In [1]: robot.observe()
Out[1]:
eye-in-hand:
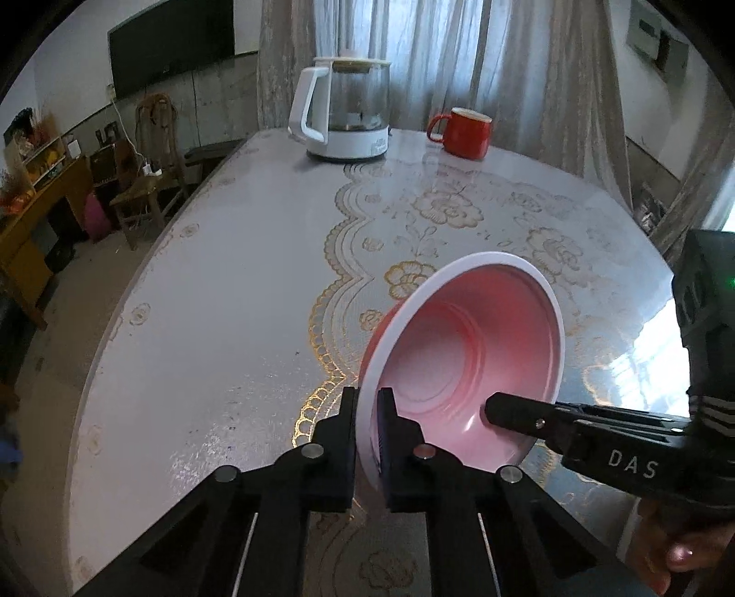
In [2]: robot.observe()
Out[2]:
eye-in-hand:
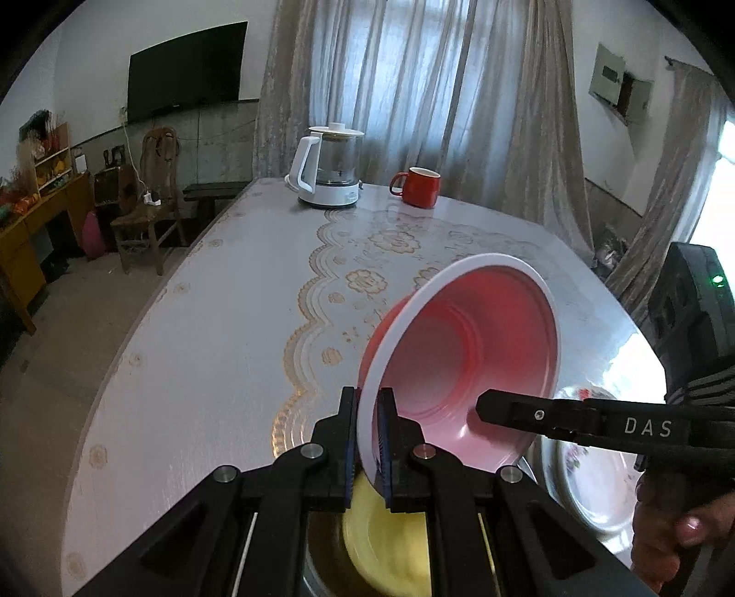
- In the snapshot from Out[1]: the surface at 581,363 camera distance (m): 0.20
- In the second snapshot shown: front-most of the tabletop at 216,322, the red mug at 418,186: tabletop
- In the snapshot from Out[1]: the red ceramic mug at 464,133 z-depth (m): 0.40
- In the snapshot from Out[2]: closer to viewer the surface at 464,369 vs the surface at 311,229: surface at 464,369
